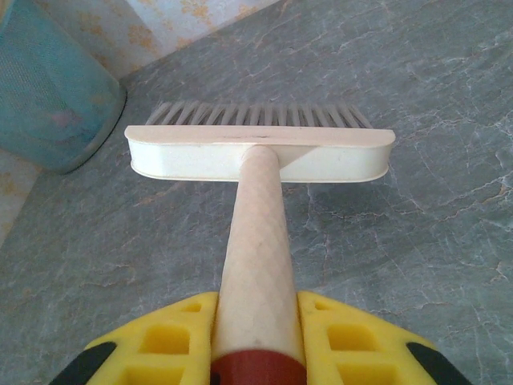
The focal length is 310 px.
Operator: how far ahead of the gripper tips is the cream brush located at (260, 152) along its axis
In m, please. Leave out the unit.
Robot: 0.083
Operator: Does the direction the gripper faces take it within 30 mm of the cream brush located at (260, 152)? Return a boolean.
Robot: true
